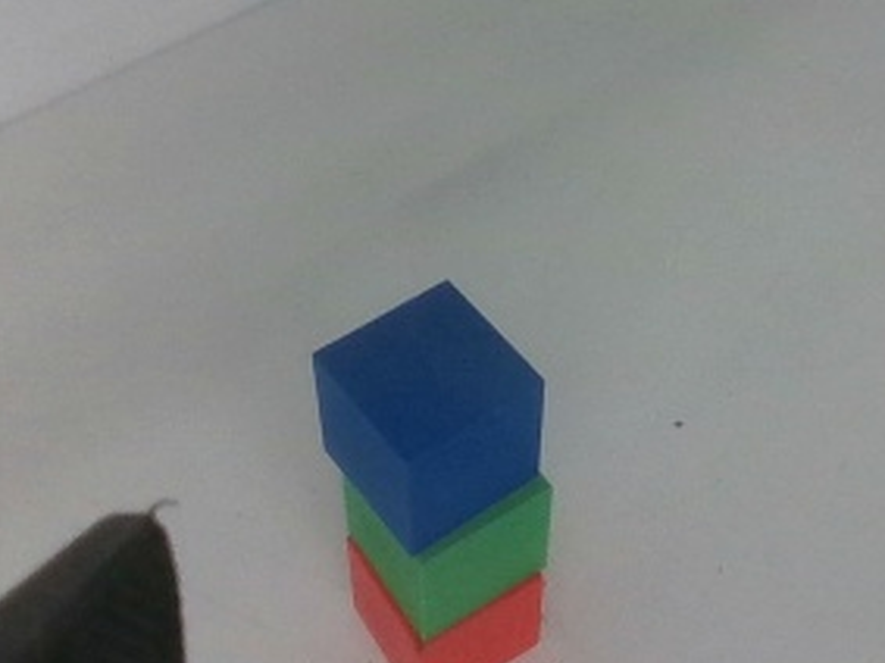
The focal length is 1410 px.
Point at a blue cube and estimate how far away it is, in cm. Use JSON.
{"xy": [426, 386], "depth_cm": 41.4}
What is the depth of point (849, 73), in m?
0.754
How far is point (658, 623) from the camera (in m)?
0.535
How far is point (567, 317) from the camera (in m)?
0.640
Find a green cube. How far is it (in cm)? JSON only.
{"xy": [489, 555], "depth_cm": 45.4}
